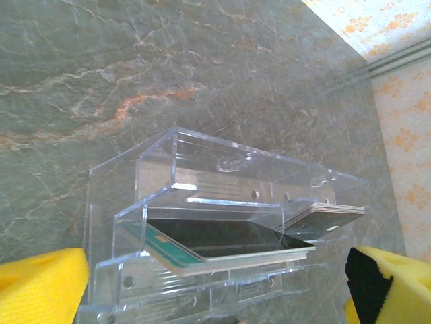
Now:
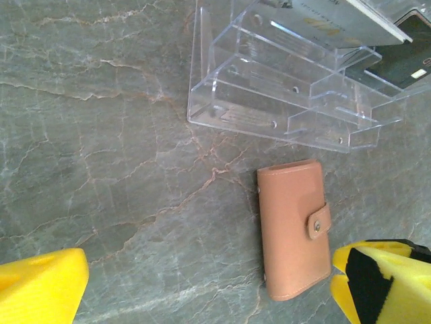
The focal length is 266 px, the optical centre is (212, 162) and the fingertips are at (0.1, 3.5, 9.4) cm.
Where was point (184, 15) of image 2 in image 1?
[70, 215]
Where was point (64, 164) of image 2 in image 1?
out of view
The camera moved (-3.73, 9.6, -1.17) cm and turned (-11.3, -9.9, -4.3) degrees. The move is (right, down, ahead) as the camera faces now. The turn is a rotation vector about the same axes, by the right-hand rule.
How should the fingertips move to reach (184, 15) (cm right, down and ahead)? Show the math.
In image 1: (70, 215)
Lens distortion: small
Corrected for the turn = (70, 215) rotated by (11.3, 9.9, 4.3) degrees = (125, 152)
Shift in y = 152 - 15 = 137 px
Pixels from centre = 152 - 162 = -10 px
Depth = (focal length * move down - pixels from centre * move ahead) / shift = (266 * 9.6 - (-10) * (-1.17)) / 137 = (2553.6 - 11.7) / 137 = 2541.9 / 137 = 18.6 cm
Right of the camera = (x - centre x) * depth / focal length = (184 - 212) * 18.6 / 266 = -2.0 cm
Down from the camera = (y - centre y) * depth / focal length = (15 - 162) * 18.6 / 266 = -10.3 cm
Offset = (right, down, depth) - fingertips = (-2.0, -10.3, 18.6) - (0.1, 3.5, 9.4) = (-2.1, -13.8, 9.2) cm
Between the fingers? no
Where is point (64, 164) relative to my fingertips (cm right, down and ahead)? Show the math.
In image 1: out of view, so can't triangulate
Depth ~ 14.6 cm
Right of the camera = (x - centre x) * depth / focal length = (64 - 212) * 14.6 / 266 = -8.1 cm
Down from the camera = (y - centre y) * depth / focal length = (164 - 162) * 14.6 / 266 = 0.1 cm
Offset = (right, down, depth) - fingertips = (-8.1, 0.1, 14.6) - (0.1, 3.5, 9.4) = (-8.2, -3.4, 5.2) cm
Between the fingers? no
